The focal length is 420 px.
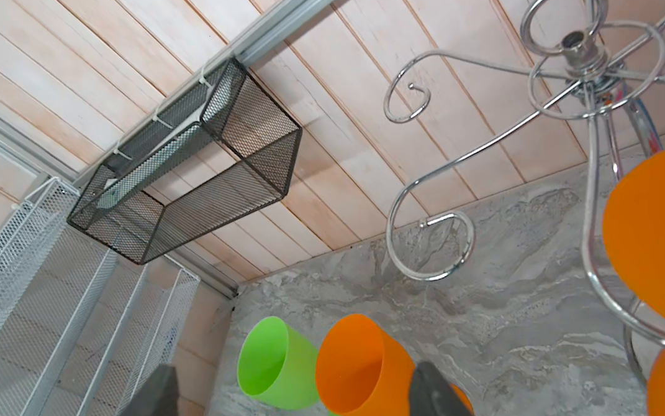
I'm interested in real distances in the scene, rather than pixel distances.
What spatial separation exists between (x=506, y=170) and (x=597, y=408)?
280 millimetres

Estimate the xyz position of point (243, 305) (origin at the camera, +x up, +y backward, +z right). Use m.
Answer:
(-0.180, -0.867, -0.188)

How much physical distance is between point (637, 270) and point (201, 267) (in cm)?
84.5

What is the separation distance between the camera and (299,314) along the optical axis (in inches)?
29.41

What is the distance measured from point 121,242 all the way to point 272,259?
1.017 ft

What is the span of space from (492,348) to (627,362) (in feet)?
0.404

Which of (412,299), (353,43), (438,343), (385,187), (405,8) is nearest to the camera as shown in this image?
(405,8)

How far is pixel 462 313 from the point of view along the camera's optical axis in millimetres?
559

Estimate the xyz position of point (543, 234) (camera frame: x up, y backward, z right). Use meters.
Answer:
(-0.025, -0.543, 0.253)

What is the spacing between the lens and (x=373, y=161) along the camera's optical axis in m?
0.632

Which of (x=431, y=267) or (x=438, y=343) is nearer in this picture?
(x=438, y=343)

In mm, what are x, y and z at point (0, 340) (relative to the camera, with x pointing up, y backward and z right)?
(-178, -589, -482)

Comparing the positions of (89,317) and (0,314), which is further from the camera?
(89,317)

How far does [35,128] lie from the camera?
64.8cm

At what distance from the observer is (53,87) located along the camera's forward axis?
585 millimetres

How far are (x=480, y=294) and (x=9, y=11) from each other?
70.9 cm

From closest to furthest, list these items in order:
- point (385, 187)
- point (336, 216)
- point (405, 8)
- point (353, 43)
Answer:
point (405, 8), point (353, 43), point (385, 187), point (336, 216)

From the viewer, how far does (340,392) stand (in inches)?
17.22

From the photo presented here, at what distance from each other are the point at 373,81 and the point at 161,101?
1.032 feet

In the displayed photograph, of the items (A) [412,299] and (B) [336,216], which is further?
(B) [336,216]

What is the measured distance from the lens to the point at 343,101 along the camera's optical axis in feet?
1.833

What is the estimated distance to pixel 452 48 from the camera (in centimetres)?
48.5

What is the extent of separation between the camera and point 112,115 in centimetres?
61.8
